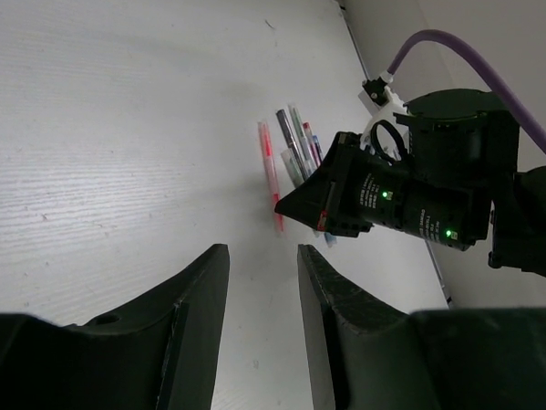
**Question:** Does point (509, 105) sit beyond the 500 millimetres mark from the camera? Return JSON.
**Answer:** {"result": false}

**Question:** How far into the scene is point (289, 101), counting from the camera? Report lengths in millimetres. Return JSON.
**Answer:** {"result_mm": 514}

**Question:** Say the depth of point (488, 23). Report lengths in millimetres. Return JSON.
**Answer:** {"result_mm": 625}

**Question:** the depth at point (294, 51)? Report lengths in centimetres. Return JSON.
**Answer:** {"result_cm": 56.5}

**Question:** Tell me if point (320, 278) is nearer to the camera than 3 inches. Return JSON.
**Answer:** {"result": false}

